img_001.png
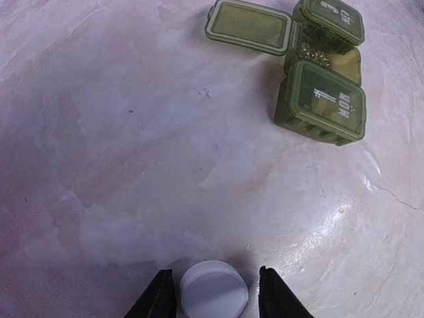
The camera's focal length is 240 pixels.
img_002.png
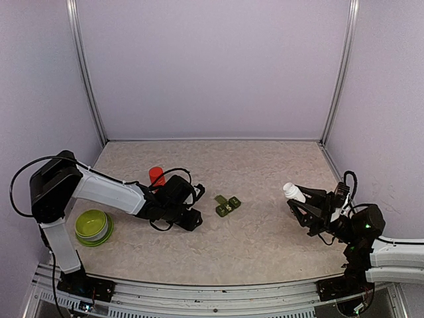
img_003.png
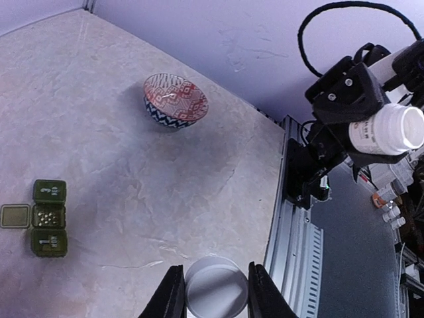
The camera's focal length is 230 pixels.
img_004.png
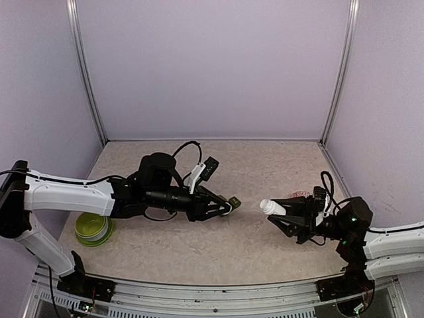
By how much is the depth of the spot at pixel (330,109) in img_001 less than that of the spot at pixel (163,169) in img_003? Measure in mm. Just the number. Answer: 255
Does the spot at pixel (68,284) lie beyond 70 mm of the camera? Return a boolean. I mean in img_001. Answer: true
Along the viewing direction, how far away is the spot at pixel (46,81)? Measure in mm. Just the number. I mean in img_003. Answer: 329
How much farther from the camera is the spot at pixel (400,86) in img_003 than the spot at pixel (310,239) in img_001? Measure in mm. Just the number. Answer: 63
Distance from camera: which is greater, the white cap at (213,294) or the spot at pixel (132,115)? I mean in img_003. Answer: spot at pixel (132,115)
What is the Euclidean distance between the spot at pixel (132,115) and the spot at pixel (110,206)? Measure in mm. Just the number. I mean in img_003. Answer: 172
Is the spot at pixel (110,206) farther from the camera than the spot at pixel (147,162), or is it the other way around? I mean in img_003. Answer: spot at pixel (147,162)
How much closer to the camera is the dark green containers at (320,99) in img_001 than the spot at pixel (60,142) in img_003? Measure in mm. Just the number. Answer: 194
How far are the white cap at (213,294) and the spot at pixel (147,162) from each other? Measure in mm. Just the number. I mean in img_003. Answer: 279
